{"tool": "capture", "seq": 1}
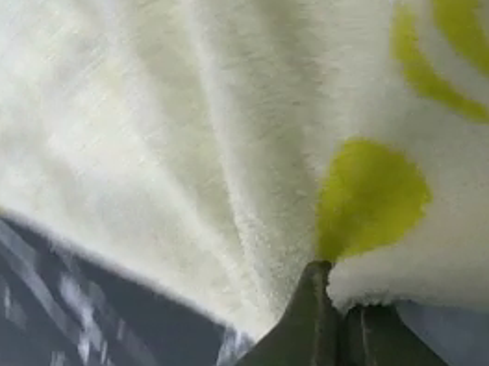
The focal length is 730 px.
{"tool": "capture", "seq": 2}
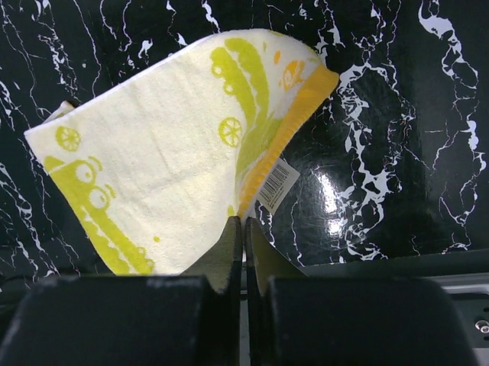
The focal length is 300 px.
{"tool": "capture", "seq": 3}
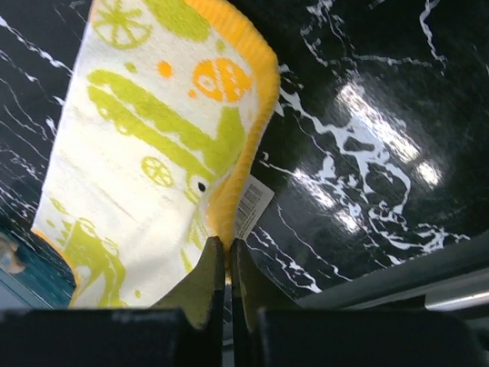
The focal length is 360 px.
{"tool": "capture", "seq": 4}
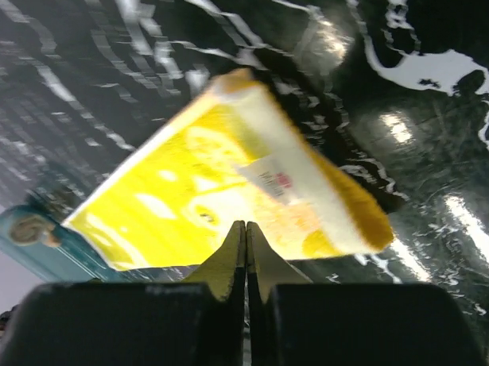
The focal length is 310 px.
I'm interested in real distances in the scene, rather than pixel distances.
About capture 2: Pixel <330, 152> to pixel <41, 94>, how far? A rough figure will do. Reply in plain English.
It's about 14 inches.
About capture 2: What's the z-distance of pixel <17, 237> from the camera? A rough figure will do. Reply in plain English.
18 inches or so.
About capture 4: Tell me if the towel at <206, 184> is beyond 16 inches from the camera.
no
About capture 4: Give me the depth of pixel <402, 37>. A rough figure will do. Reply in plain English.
Approximately 4 inches.
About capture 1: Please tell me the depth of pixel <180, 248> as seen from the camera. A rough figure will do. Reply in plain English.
It's roughly 7 inches from the lens.
